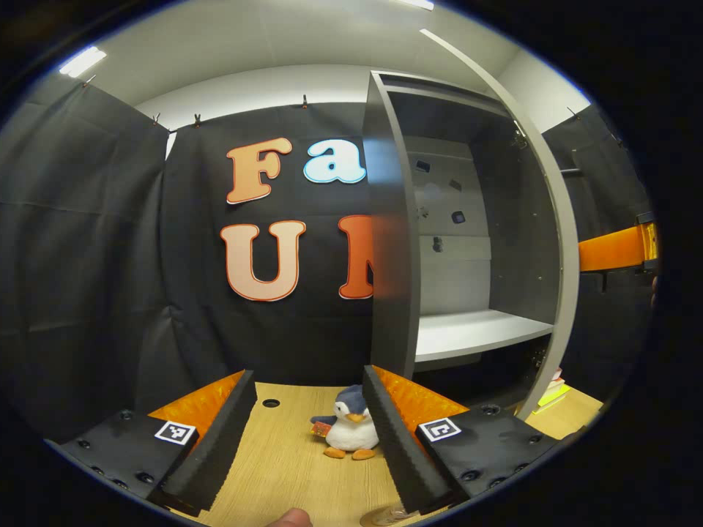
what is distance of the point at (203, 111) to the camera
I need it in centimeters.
Somewhere near 78.2 cm.

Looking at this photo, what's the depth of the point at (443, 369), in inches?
The point at (443, 369) sits about 22.9 in away.

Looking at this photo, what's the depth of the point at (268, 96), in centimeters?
Its depth is about 83.7 cm.

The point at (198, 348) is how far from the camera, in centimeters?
Roughly 70.8 cm.

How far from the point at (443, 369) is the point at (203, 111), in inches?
Roughly 63.1 in.

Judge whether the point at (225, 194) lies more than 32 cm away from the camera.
Yep.

